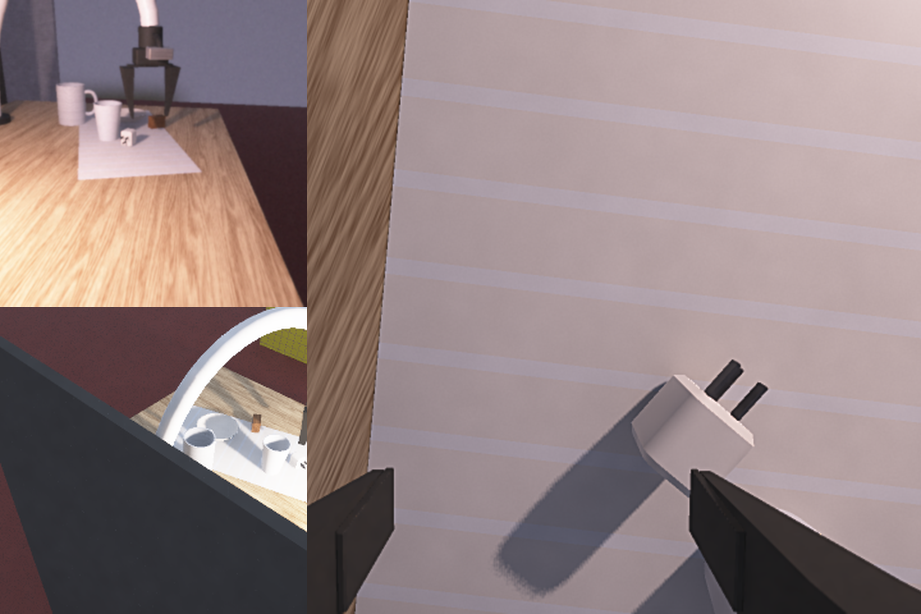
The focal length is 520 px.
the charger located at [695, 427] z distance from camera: 7 inches
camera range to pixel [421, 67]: 7 inches
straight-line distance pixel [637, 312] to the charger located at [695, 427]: 2 inches
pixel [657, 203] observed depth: 8 inches
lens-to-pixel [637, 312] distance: 8 inches
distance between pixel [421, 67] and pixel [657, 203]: 4 inches
